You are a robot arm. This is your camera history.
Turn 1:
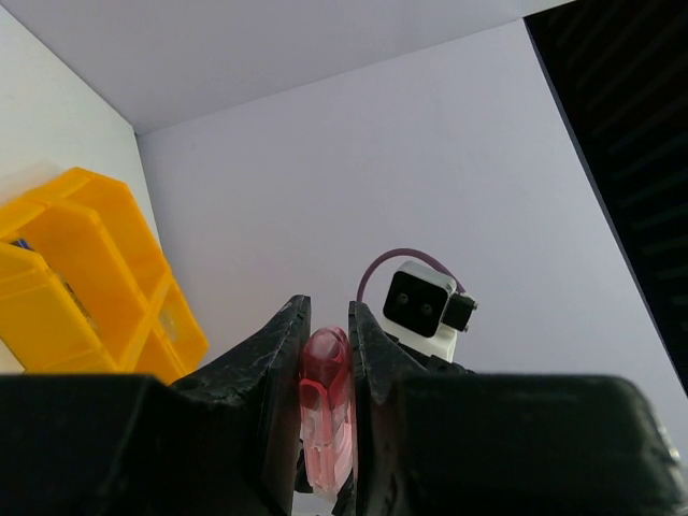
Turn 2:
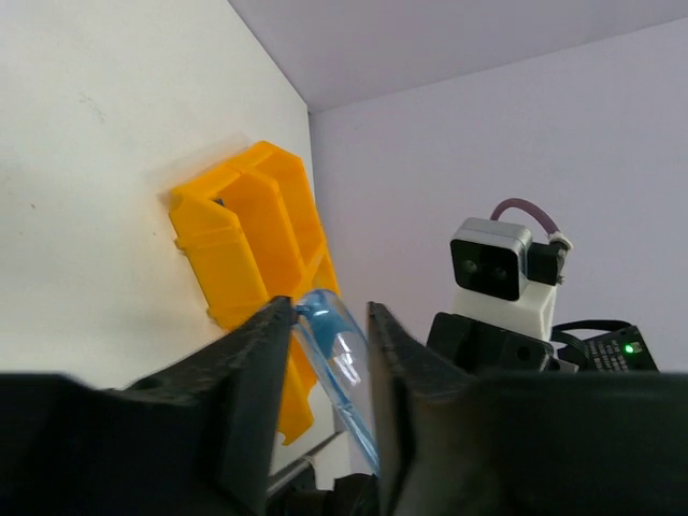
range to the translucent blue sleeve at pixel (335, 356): 15.0cm
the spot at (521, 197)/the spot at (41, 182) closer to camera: the spot at (41, 182)
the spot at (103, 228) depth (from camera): 35.6cm
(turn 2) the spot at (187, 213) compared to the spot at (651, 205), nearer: the spot at (187, 213)
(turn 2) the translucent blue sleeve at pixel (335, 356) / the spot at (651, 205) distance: 82.9cm
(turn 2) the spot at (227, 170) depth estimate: 49.5cm
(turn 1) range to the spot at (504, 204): 85.5cm
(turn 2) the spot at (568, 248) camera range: 23.7cm
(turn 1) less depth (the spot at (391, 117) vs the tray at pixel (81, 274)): the tray at pixel (81, 274)
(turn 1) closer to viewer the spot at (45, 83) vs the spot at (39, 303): the spot at (39, 303)
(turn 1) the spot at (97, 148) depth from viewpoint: 68.0cm
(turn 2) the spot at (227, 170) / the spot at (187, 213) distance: 9.1cm
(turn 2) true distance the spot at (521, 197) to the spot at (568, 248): 63.4cm
